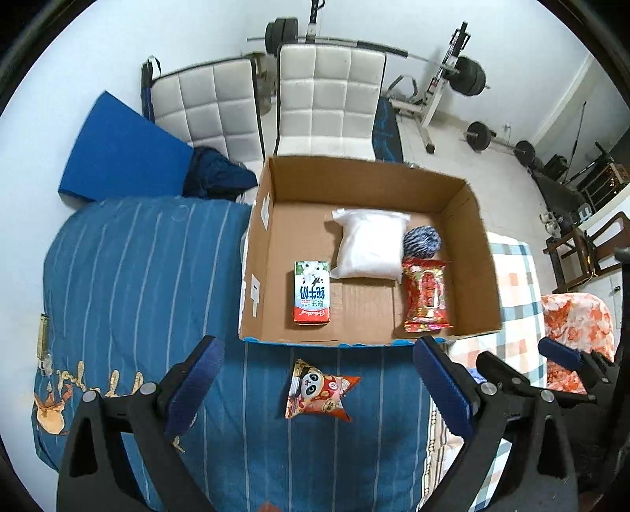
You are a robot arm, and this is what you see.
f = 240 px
### Confirm or deny: the milk carton is wider than 30 millimeters. Format: JSON
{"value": true}

### Need depth of the cardboard box from the camera. Report lengths in mm. No need to be exact. Format: JSON
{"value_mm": 315}

### What length does the milk carton have, in mm? No need to be exact. Format: JSON
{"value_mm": 89}

